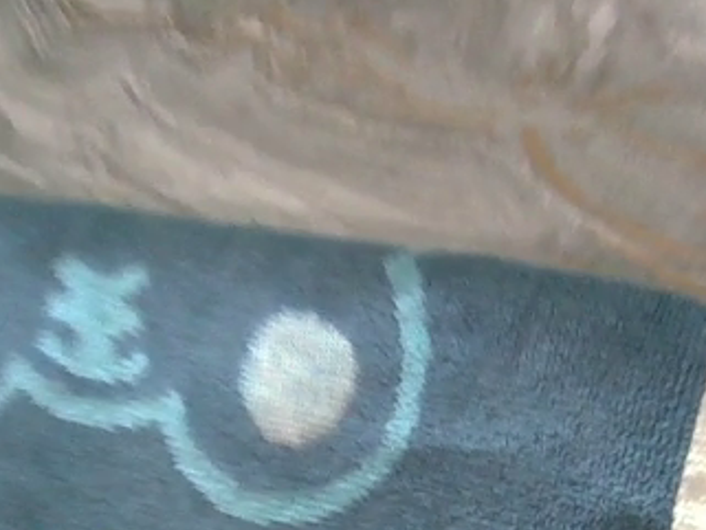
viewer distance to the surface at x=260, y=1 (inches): 9
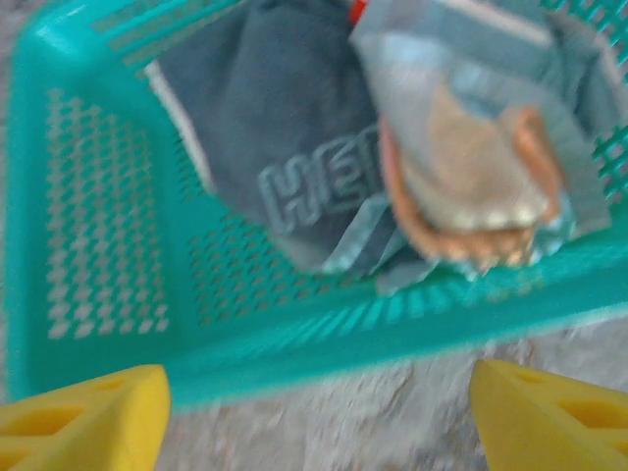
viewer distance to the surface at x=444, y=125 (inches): 7
